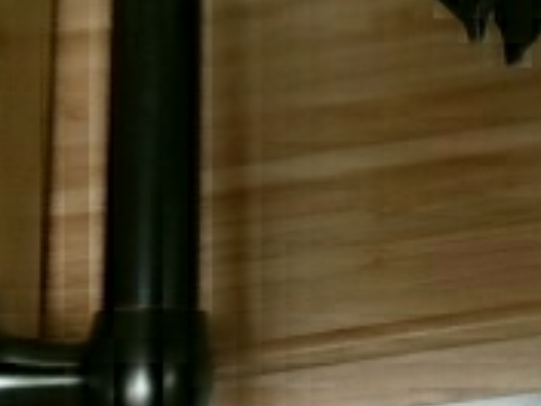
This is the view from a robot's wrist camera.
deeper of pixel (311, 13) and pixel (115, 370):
pixel (311, 13)
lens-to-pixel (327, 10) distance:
30 cm
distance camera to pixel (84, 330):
28 cm
